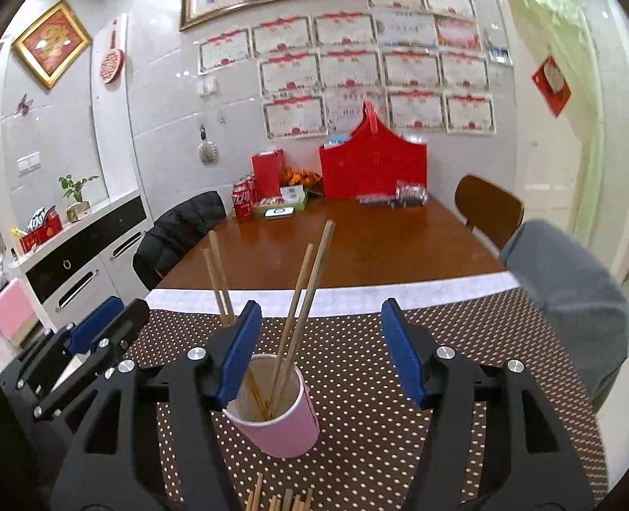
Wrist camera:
depth of pixel 324,196 relative to the pink paper cup at 279,422, how much more
=> 807 mm
depth of pixel 185,161 relative to pixel 262,34, how much more
=> 333 mm
depth of pixel 403,72 relative to pixel 482,402, how much more
=> 603 mm
